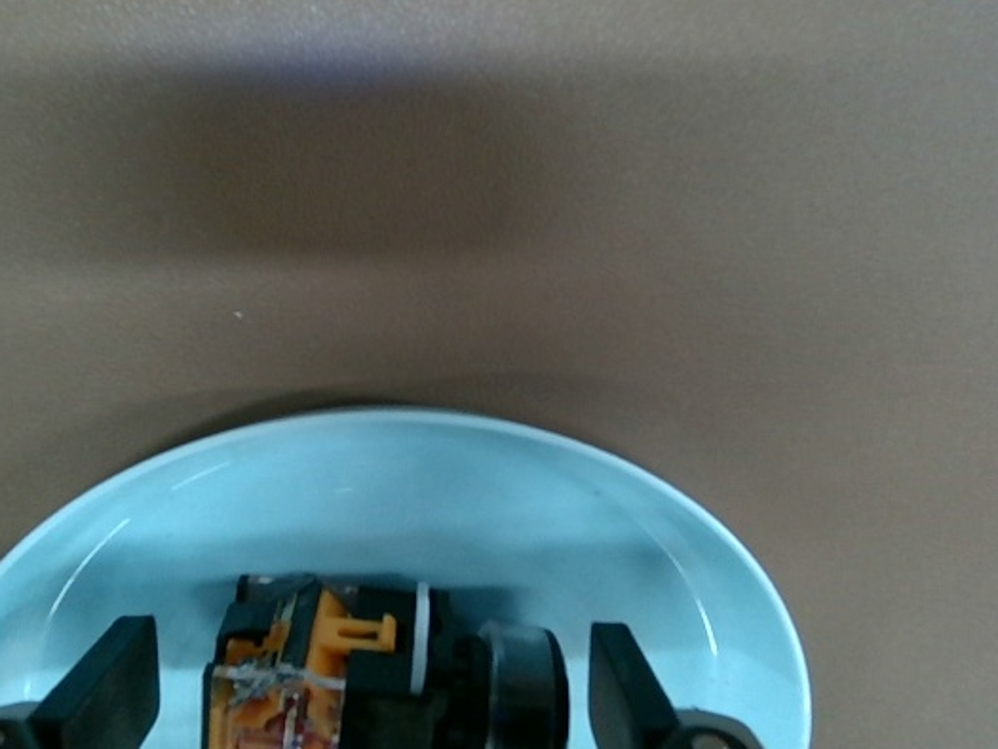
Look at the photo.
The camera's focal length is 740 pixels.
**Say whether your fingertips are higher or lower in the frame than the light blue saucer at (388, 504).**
In the frame, the fingertips appear lower than the light blue saucer at (388, 504).

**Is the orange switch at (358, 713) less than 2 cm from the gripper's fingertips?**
nope

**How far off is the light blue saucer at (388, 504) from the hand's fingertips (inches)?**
Around 1.4 in, I'd say.

